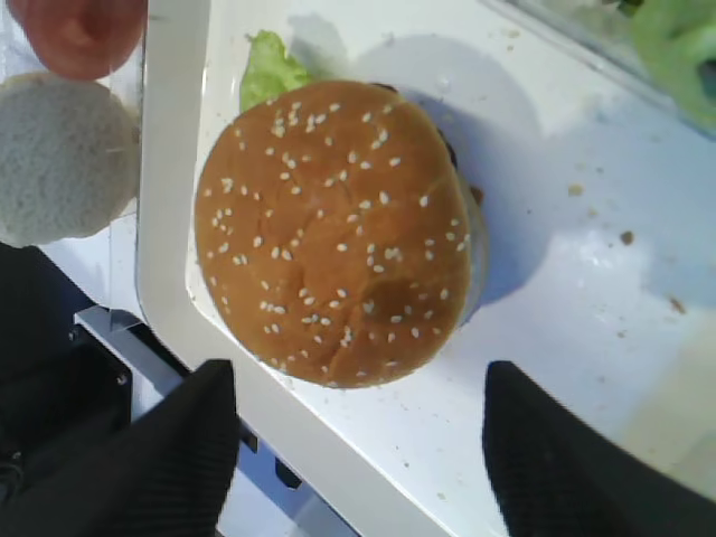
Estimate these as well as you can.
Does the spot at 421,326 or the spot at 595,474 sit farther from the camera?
The spot at 421,326.
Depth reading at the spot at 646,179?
148 mm.
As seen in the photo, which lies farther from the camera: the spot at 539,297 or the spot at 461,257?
The spot at 539,297.
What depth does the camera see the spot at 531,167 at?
166 mm.
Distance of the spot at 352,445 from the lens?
260 mm.
